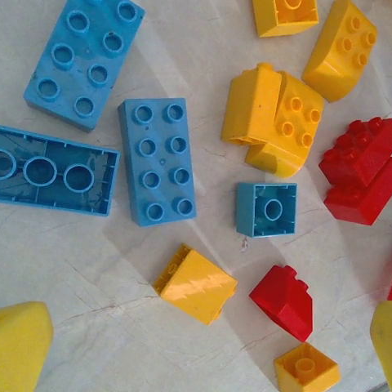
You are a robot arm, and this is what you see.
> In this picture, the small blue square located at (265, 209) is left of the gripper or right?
right
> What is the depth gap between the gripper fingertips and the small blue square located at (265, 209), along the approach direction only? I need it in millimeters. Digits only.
99
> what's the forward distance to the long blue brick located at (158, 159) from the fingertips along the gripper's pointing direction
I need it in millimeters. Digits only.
86
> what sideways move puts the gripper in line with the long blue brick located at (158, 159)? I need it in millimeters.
26 to the left
